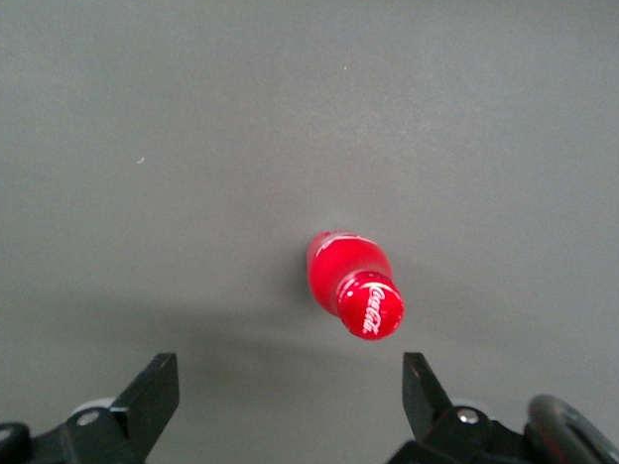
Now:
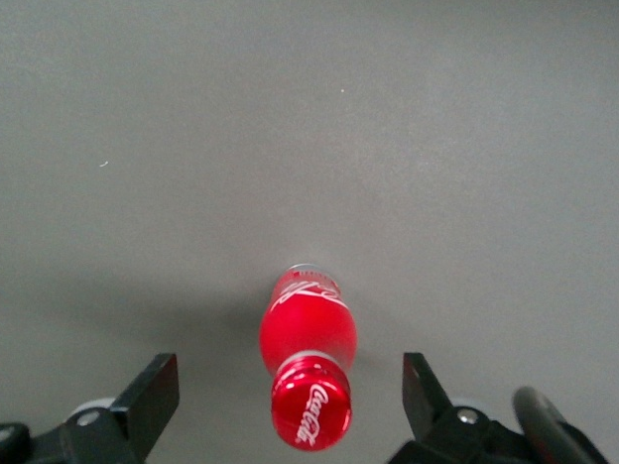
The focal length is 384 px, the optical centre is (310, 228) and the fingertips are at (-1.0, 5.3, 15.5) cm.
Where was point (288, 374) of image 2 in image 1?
[347, 287]
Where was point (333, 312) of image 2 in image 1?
[370, 246]
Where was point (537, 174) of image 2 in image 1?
[529, 121]
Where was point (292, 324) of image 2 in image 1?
[338, 258]
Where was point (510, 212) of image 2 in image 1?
[509, 158]
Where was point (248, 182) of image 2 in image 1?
[271, 161]
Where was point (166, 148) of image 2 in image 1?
[193, 139]
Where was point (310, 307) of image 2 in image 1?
[350, 245]
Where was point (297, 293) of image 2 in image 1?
[336, 239]
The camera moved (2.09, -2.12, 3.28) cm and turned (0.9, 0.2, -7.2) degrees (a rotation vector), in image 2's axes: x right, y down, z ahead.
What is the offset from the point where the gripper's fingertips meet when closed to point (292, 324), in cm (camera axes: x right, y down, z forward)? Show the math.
Same point in image 1: (338, 258)
Lens distortion: small
With the camera's turn undone = (338, 258) rotated by (-0.9, -0.2, 7.2) degrees = (332, 267)
Shift in y = 267 − 324 = -57 px
Pixels from centre = 267 − 228 = 39 px
Depth = (focal length × move down − pixels from centre × move ahead) ÷ shift = (384 × (-2.12) − 39 × 3.28) ÷ (-57) = (-814.08 − 127.92) ÷ (-57) = -942 ÷ (-57) = 16.5 cm
Right of the camera = (x − centre x) × depth ÷ focal length = (292 − 310) × 16.5 ÷ 384 = -0.8 cm
Down from the camera = (y − centre y) × depth ÷ focal length = (324 − 228) × 16.5 ÷ 384 = 4.1 cm
Offset = (right, down, depth) − fingertips = (-0.8, 4.1, 16.5) − (-1.0, 5.3, 15.5) = (0.2, -1.2, 1.0) cm
Would the fingertips close on that exact spot? maybe
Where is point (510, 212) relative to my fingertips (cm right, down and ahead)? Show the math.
Same point in image 1: (509, 158)
Lens distortion: small
With the camera's turn undone = (509, 158) rotated by (-0.9, -0.2, 7.2) degrees = (514, 190)
Shift in y = 190 − 212 = -22 px
Pixels from centre = 190 − 228 = -38 px
Depth = (focal length × move down − pixels from centre × move ahead) ÷ shift = (384 × (-2.12) − (-38) × 3.28) ÷ (-22) = (-814.08 − (-124.64)) ÷ (-22) = -689.44 ÷ (-22) = 31.3 cm
Right of the camera ≈ 16.5 cm
Down from the camera ≈ -1.3 cm
Offset = (right, down, depth) − fingertips = (16.5, -1.3, 31.3) − (-1.0, 5.3, 15.5) = (17.5, -6.6, 15.8) cm
Would the fingertips close on that exact spot? no
